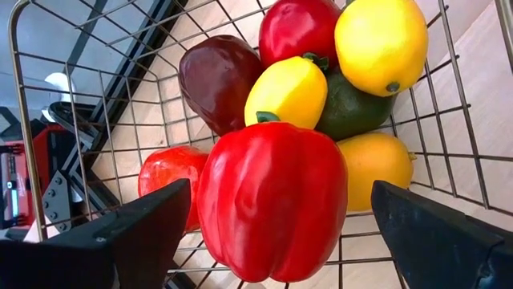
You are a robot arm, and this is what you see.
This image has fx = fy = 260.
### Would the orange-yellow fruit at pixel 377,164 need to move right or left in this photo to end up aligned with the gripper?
left

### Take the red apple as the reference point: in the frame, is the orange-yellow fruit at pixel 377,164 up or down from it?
down

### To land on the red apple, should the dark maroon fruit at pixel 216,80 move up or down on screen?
up

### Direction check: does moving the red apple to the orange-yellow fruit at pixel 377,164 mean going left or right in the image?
right

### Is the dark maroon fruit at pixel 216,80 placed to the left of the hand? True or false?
true

